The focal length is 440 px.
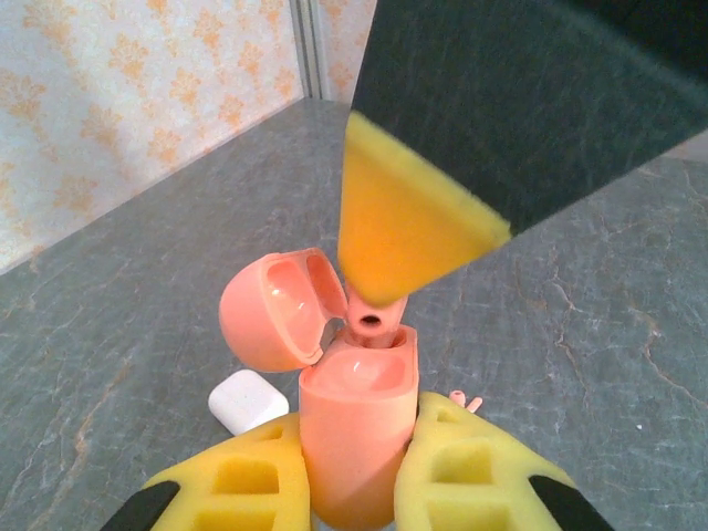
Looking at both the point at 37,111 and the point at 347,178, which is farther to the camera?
the point at 37,111

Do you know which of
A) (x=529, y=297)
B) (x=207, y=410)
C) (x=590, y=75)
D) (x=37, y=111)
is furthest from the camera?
(x=37, y=111)

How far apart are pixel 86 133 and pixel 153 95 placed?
109 millimetres

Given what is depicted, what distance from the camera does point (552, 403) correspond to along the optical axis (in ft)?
1.057

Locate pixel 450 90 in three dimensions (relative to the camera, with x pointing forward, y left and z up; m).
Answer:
(0.068, -0.016, 0.028)

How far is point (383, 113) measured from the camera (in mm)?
73

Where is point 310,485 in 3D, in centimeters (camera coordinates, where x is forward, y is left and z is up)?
(7.8, 0.7, -4.0)

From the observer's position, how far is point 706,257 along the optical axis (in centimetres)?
42.4

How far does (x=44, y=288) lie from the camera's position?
1.549 feet

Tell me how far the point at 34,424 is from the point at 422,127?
407mm

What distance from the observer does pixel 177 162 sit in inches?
26.28

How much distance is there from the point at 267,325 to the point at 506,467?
0.146ft

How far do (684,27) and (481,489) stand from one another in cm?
6.9

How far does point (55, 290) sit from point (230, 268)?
0.191 meters

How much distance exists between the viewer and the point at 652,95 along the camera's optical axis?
0.058m

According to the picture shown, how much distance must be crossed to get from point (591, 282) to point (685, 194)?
0.701 feet

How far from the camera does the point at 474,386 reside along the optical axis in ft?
1.109

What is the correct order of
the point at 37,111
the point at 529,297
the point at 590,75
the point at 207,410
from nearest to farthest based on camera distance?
the point at 590,75 → the point at 207,410 → the point at 529,297 → the point at 37,111

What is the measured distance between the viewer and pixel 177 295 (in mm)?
445

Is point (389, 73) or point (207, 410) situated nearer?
point (389, 73)

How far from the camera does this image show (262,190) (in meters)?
0.588

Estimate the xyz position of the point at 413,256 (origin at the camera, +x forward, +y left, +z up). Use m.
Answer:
(0.083, -0.012, 0.002)

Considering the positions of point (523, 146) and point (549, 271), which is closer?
point (523, 146)
